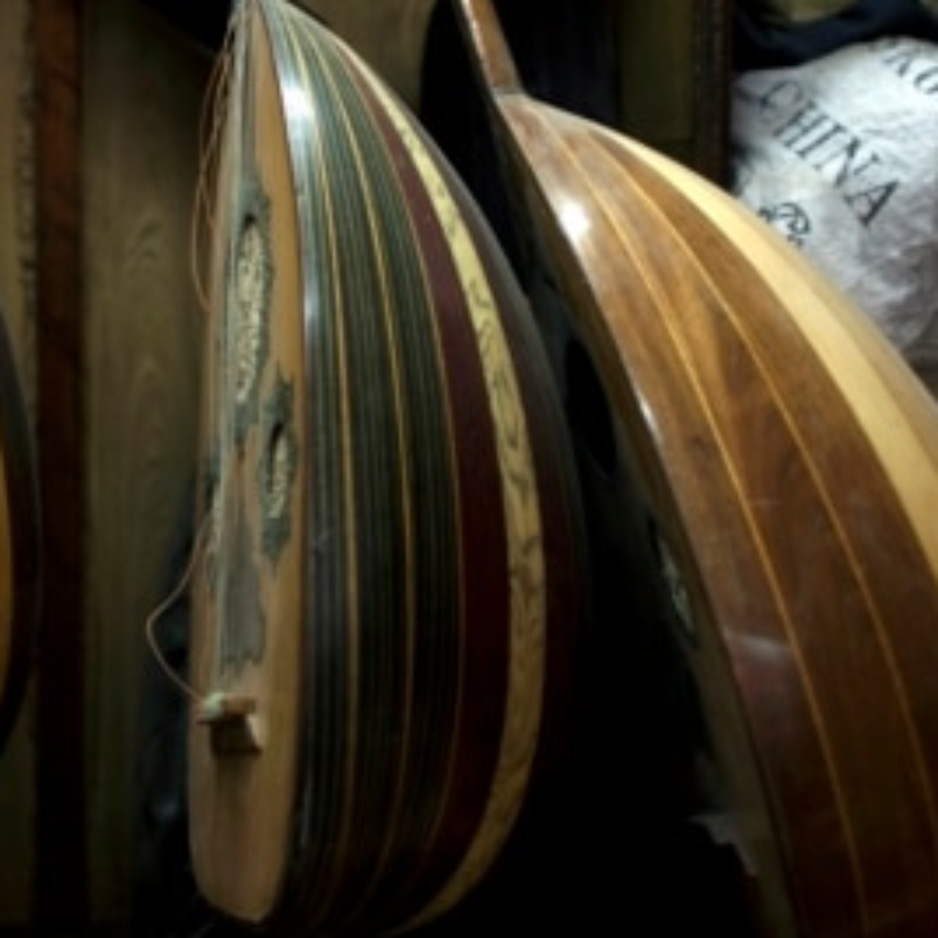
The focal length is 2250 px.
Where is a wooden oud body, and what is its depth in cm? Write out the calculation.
Position in the image: (365, 509)
Edge pixels: (323, 26), (379, 929)
Size in the image = √((379 − 323)² + (929 − 26)²) = 905 px
Actual size ≈ 46.6 cm
Depth = focal length × actual size ÷ size in the image = 2250 × 46.6 ÷ 905 = 115.9 cm
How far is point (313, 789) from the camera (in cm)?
112.9
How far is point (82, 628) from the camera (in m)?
1.570
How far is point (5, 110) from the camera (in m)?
1.573
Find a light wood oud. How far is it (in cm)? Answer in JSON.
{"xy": [792, 540], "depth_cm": 107.7}
